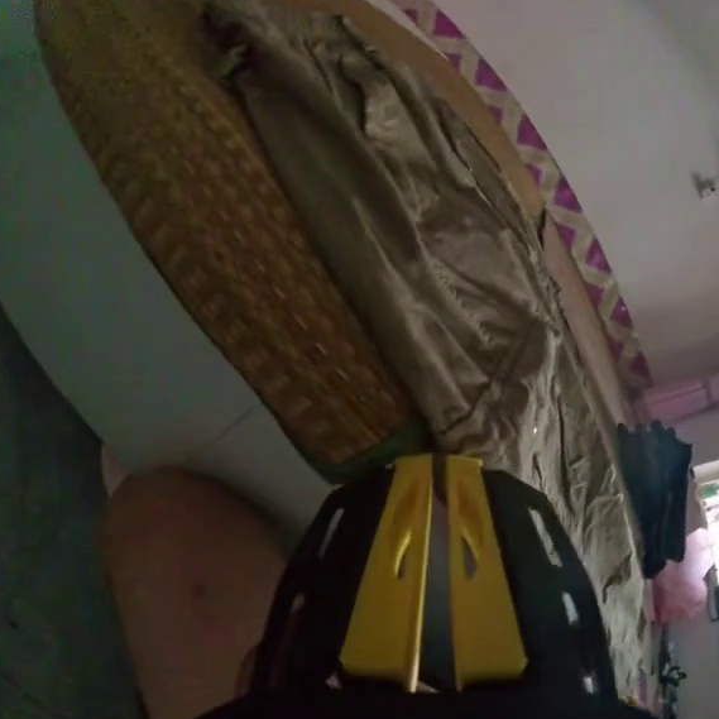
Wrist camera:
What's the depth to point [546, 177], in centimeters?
211.5 cm
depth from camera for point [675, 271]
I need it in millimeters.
1915 mm
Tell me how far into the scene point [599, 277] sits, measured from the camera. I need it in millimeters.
2243 mm
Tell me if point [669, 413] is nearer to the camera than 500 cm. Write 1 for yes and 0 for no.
1
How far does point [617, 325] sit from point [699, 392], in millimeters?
829 mm
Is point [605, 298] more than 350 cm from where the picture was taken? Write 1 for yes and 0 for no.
0
